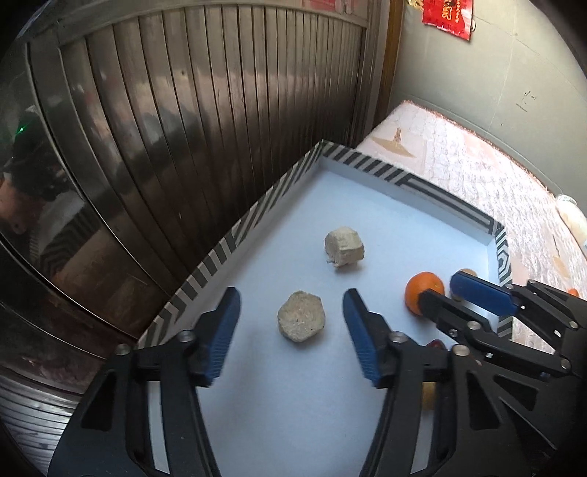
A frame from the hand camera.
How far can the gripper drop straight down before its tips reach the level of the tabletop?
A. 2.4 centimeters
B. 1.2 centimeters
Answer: A. 2.4 centimeters
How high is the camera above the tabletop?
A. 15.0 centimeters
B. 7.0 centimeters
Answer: A. 15.0 centimeters
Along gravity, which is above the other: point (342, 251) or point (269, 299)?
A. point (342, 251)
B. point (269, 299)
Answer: A. point (342, 251)
